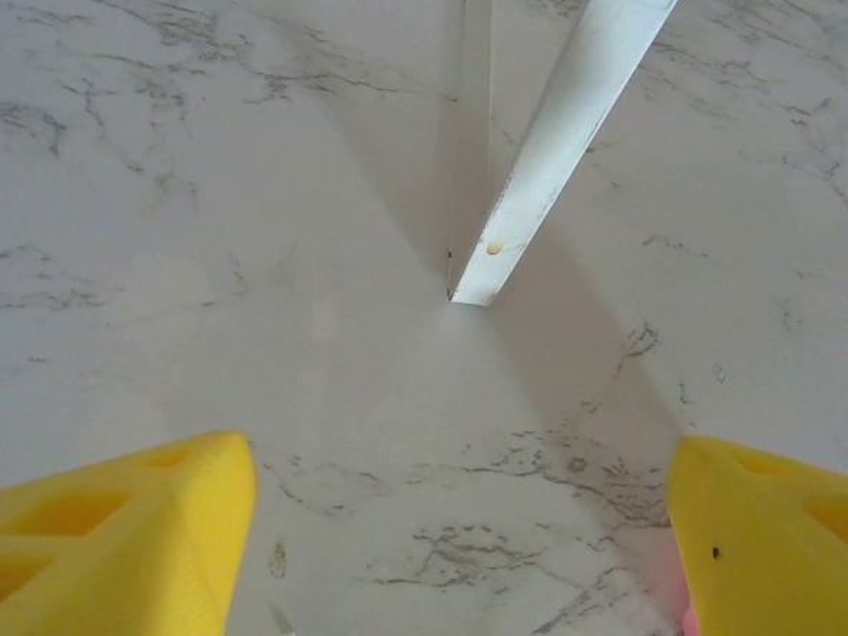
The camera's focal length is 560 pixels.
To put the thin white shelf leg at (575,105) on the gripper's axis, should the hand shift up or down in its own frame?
up
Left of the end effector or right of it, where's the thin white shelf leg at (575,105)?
right
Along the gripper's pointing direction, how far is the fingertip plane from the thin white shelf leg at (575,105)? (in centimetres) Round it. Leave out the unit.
3
